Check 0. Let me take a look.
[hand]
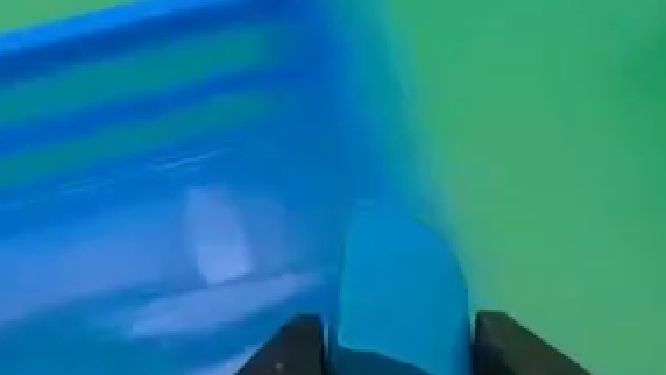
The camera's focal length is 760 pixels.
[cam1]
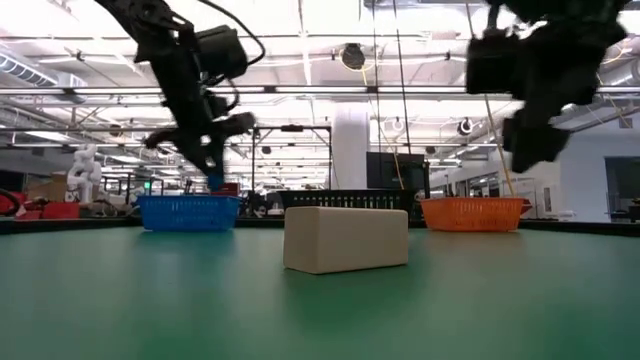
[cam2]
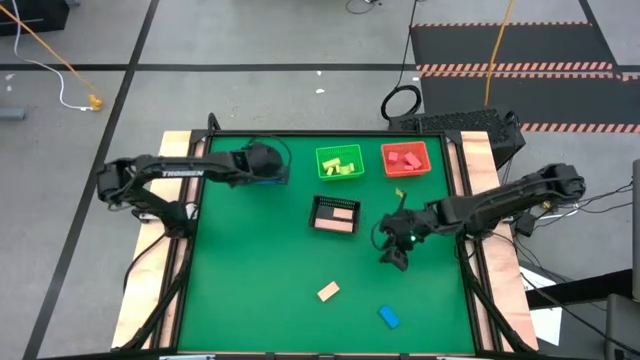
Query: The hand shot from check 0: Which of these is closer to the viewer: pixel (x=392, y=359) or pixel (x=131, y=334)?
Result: Pixel (x=392, y=359)
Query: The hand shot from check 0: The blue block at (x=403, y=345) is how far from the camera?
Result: 87 millimeters
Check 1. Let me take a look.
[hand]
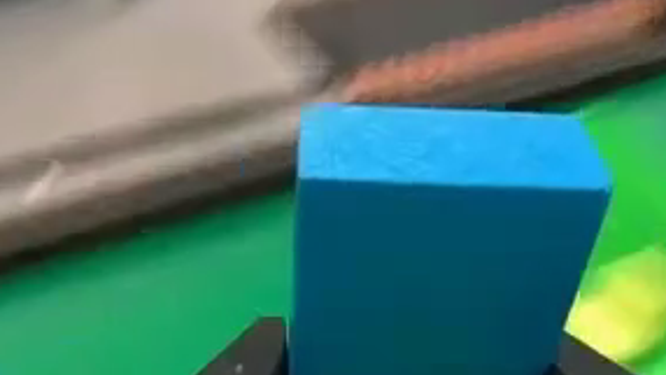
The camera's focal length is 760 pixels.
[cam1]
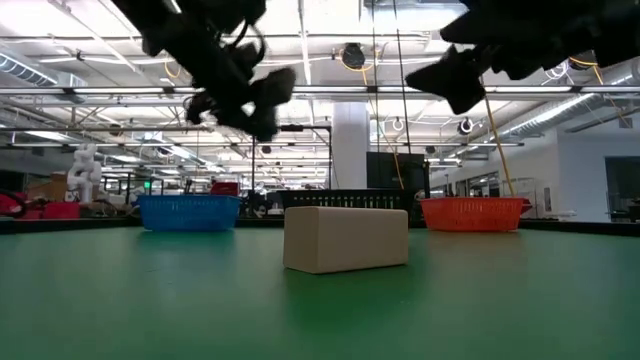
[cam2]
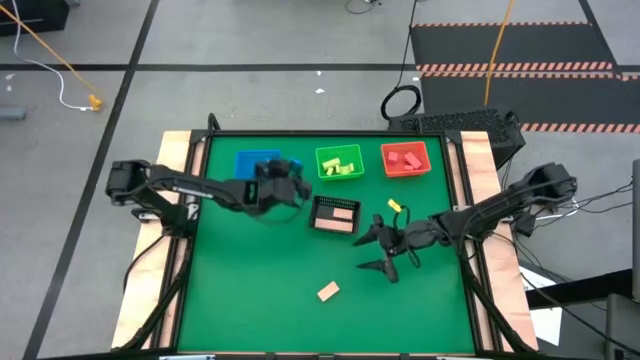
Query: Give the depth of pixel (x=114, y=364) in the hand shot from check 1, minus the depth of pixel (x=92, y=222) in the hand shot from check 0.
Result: 100 millimeters
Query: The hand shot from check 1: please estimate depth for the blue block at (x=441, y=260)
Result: 77 millimeters
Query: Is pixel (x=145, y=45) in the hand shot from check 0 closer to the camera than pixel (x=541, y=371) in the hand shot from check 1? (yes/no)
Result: No
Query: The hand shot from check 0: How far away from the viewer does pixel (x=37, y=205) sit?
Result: 194 millimeters
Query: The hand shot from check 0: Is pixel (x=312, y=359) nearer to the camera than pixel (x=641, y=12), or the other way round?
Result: Pixel (x=312, y=359)
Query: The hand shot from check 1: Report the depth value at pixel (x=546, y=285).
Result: 79 millimeters
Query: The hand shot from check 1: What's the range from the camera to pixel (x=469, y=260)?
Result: 77 millimeters
